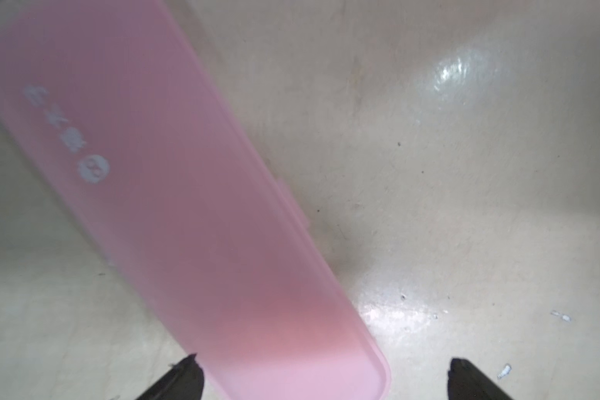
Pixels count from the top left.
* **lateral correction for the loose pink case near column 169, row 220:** Left.
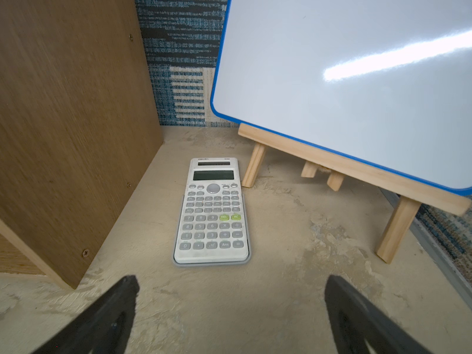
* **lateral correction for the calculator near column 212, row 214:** Left.
